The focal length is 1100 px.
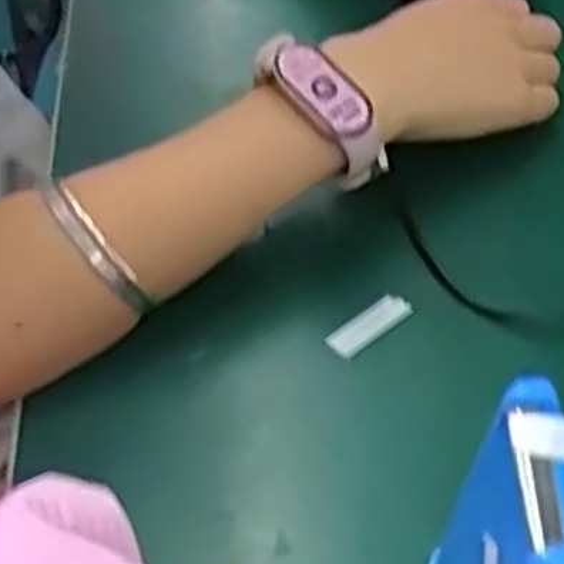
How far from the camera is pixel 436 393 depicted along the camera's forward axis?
1.284 feet

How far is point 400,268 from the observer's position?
1.384ft

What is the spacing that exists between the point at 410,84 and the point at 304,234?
75 millimetres

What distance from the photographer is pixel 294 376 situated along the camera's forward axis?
392 mm

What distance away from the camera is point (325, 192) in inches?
16.68

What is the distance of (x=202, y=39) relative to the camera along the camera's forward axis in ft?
2.478

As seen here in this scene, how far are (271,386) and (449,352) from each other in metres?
0.067

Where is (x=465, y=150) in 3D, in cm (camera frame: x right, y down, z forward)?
(7.9, -5.7, 46.5)

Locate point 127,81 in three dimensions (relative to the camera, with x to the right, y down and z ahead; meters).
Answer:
(-0.109, -0.142, 0.782)

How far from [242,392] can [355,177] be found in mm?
95

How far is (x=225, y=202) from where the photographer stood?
1.453ft

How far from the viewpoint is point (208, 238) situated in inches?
18.06

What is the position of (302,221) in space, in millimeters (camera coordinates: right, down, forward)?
(8, -24, 426)

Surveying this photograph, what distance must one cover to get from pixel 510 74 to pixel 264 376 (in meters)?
0.178

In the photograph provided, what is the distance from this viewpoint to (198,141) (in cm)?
40.7

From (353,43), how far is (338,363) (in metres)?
0.136

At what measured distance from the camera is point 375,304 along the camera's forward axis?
411mm

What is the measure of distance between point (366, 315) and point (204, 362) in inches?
2.49
